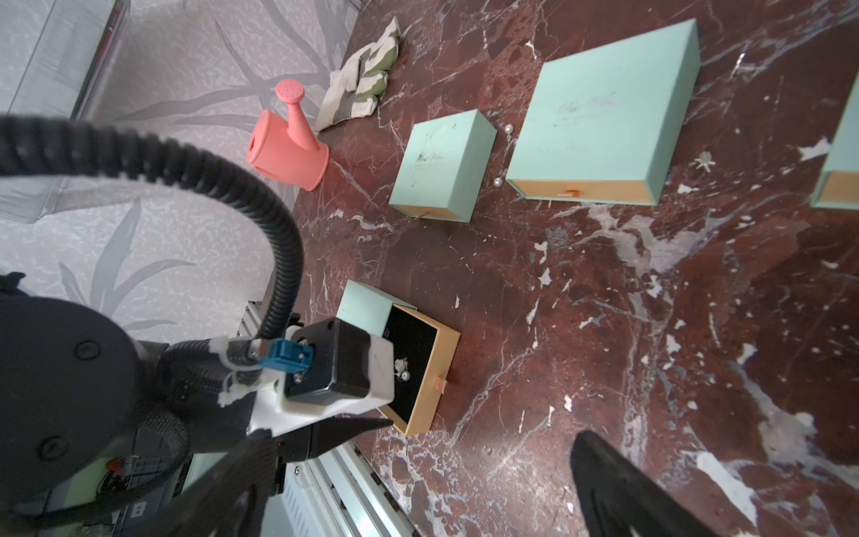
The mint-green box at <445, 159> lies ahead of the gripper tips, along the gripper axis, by 24 cm.
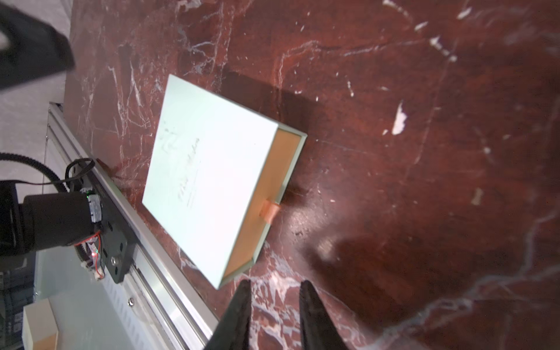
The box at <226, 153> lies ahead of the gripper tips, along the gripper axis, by 3 cm.
